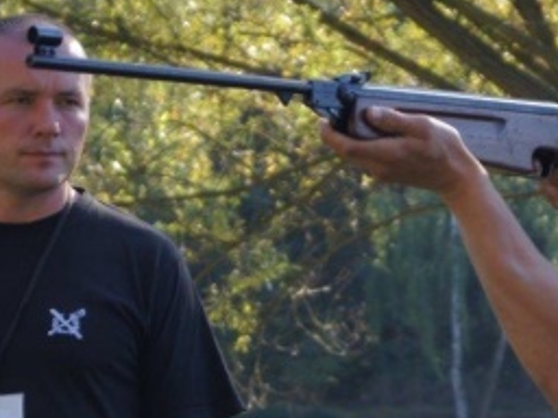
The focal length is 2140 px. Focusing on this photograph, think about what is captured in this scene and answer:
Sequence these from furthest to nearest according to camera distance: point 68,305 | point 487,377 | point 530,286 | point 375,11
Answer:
point 487,377, point 375,11, point 68,305, point 530,286

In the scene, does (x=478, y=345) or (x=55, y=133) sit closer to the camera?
(x=55, y=133)

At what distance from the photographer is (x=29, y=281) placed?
396cm

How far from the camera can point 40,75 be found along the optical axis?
157 inches

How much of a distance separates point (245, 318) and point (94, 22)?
2.38 meters

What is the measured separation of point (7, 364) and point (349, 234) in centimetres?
939

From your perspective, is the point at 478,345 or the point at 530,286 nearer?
the point at 530,286

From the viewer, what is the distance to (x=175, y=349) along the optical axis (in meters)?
4.00

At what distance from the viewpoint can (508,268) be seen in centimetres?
268

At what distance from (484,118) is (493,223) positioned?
1.19 feet

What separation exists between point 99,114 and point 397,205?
579 cm

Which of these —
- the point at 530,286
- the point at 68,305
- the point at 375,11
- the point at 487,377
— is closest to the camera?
the point at 530,286

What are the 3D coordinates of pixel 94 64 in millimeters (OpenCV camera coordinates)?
(-260, -206, 3064)

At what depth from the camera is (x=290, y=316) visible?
14164mm

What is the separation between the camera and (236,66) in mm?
12374

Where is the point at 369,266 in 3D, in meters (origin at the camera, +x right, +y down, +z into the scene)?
(1.74, 1.11, 41.22)

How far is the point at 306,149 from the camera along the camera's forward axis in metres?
13.0

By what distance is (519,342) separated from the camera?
8.84 ft

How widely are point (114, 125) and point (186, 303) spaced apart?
9.12 metres

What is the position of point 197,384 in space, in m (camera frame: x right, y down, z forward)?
(-0.15, 0.33, 4.01)

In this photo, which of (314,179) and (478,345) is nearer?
(314,179)

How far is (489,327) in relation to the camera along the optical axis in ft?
154

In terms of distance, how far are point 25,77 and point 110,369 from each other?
56 centimetres
